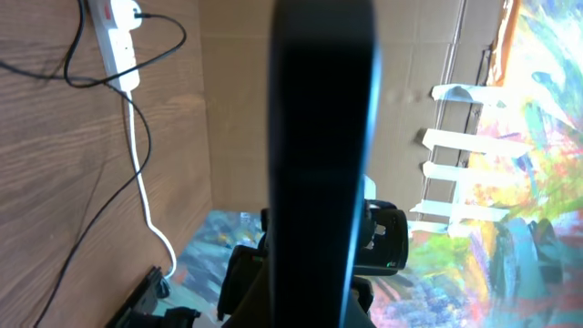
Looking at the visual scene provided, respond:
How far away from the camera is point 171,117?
74.6 centimetres

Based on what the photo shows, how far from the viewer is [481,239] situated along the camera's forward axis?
105.8 centimetres

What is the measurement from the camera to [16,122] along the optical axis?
14.22 inches

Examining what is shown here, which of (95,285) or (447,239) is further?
(447,239)

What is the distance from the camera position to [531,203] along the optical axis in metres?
0.995

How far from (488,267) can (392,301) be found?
38.3cm

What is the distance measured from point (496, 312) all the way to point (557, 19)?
104.8 cm

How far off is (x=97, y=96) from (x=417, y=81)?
818mm

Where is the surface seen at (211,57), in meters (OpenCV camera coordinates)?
(-0.251, -0.333, 0.921)

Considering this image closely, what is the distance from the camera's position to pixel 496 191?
3.252 ft

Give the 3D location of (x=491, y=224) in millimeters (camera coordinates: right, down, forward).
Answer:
(702, 212, 1035)

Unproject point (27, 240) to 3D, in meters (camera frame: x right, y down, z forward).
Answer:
(-0.347, 0.100, 0.385)

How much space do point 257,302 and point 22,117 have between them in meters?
0.458

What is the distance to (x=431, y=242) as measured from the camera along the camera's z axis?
3.541 ft

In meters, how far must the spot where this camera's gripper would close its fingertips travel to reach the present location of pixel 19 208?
0.442

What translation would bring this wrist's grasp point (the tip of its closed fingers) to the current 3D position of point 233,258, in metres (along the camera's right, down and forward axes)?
(-0.041, 0.033, 0.115)

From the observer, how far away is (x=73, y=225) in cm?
45.5

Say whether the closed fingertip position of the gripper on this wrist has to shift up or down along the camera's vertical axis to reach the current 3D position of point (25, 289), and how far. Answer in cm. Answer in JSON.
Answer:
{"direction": "down", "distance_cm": 13.0}

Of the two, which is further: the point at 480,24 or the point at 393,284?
the point at 393,284

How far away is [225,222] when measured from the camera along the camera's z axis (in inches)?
44.40

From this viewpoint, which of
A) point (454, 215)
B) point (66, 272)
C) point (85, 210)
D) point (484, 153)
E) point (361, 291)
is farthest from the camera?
point (454, 215)

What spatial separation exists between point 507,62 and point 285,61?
3.471 feet

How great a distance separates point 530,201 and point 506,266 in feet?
0.885

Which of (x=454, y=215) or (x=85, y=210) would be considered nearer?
(x=85, y=210)

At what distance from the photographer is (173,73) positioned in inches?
29.37

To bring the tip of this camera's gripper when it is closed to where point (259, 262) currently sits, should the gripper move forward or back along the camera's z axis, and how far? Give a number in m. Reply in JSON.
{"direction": "forward", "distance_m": 0.115}

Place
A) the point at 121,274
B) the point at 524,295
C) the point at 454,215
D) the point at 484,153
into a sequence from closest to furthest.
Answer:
the point at 121,274 → the point at 484,153 → the point at 454,215 → the point at 524,295
